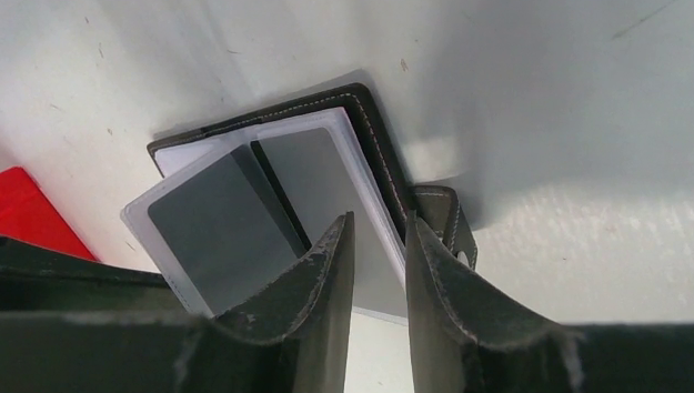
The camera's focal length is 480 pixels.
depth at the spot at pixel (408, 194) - 16.7 centimetres.
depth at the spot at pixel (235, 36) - 18.2 centimetres.
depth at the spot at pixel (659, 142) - 11.2 centimetres.
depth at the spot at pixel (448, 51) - 13.3 centimetres.
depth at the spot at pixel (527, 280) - 16.1 centimetres.
